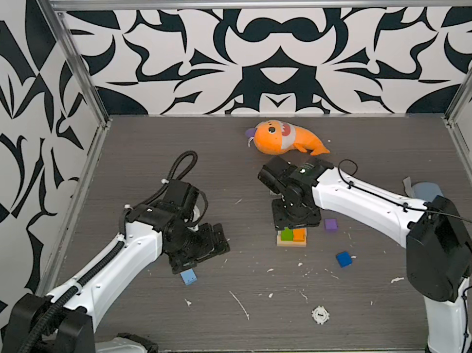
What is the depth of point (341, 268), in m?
0.90
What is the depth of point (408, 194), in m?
1.02
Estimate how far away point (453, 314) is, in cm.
56.3
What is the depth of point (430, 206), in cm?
52.8
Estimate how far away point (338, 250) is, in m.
0.94
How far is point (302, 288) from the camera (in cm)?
87.4
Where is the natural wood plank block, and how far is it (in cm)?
(281, 243), 93.5 cm
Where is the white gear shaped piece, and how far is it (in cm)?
(320, 315), 83.1 cm
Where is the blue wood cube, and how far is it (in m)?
(344, 259), 0.920 m
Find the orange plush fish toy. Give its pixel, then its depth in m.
(275, 142), 1.065 m
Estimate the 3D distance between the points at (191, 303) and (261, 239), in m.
0.23
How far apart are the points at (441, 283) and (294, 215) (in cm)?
31.6
